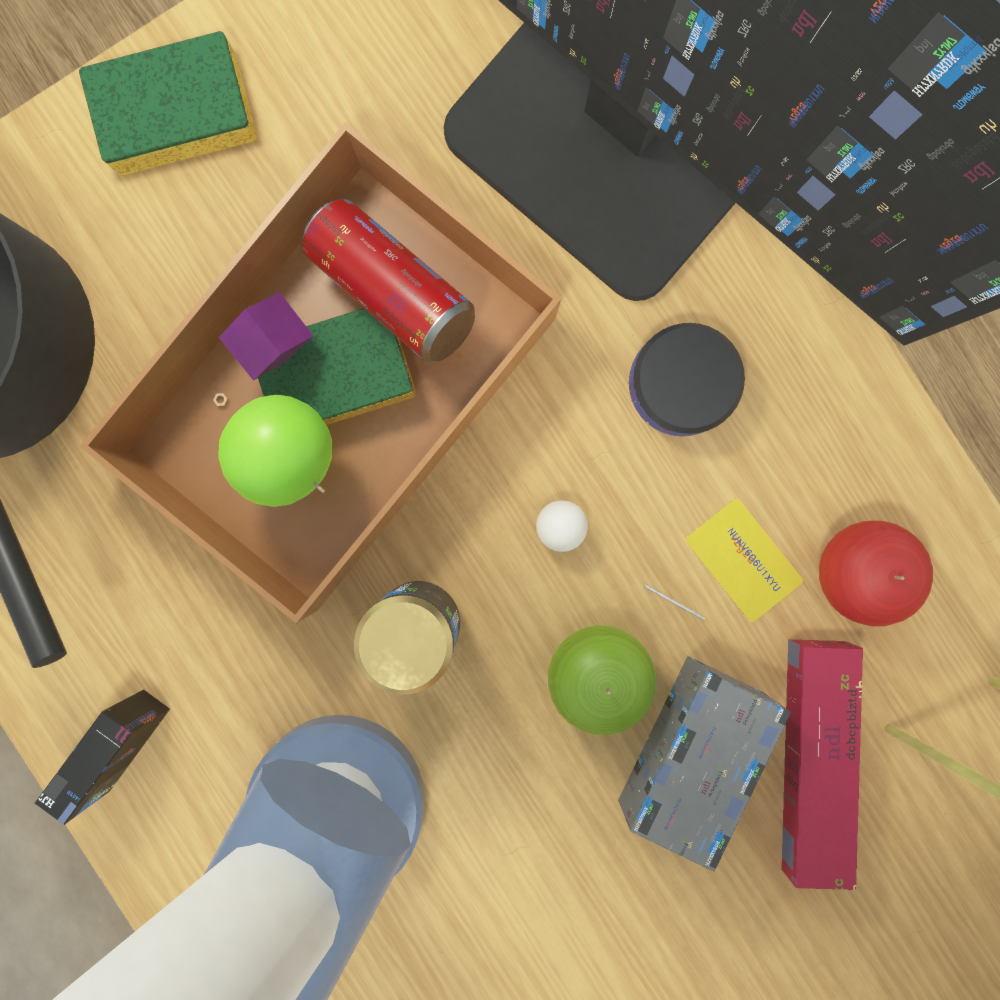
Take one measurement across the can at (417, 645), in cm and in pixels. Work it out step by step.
Real size ≈ 6.4 cm
Edge pixels: (376, 604), (444, 672)
Apparent size = √((444 − 376)² + (672 − 604)²) = 96 px
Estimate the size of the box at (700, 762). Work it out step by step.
Real size ≈ 13.1 cm
Edge pixels: (661, 845), (740, 681)
Apparent size = √((740 − 661)² + (845 − 681)²) = 182 px
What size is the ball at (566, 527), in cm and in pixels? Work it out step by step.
Real size ≈ 3.9 cm
Edge pixels: (539, 514), (584, 537)
Apparent size = √((584 − 539)² + (537 − 514)²) = 51 px
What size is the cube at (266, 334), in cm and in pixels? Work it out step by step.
Real size ≈ 5.3 cm
Edge pixels: (236, 359), (294, 312)
Apparent size = √((294 − 236)² + (359 − 312)²) = 75 px
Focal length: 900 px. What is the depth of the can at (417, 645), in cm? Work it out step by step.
Distance from the camera = focal length × real size / apparent size = 900 × 6.4 / 96 = 60.0 cm
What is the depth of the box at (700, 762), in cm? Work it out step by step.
Distance from the camera = focal length × real size / apparent size = 900 × 13.1 / 182 = 64.8 cm
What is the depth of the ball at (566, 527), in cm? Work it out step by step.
Distance from the camera = focal length × real size / apparent size = 900 × 3.9 / 51 = 68.8 cm
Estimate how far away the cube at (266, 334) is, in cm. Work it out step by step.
Distance from the camera = focal length × real size / apparent size = 900 × 5.3 / 75 = 63.6 cm
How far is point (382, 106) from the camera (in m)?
0.719
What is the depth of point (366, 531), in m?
0.642
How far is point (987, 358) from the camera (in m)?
1.328
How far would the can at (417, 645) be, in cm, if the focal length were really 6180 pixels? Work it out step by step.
Distance from the camera = focal length × real size / apparent size = 6180 × 6.4 / 96 = 412.0 cm
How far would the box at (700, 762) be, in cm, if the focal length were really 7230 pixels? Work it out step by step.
Distance from the camera = focal length × real size / apparent size = 7230 × 13.1 / 182 = 520.4 cm
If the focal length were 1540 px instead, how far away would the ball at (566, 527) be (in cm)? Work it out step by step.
Distance from the camera = focal length × real size / apparent size = 1540 × 3.9 / 51 = 117.8 cm
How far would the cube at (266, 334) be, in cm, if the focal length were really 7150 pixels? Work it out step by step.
Distance from the camera = focal length × real size / apparent size = 7150 × 5.3 / 75 = 505.3 cm
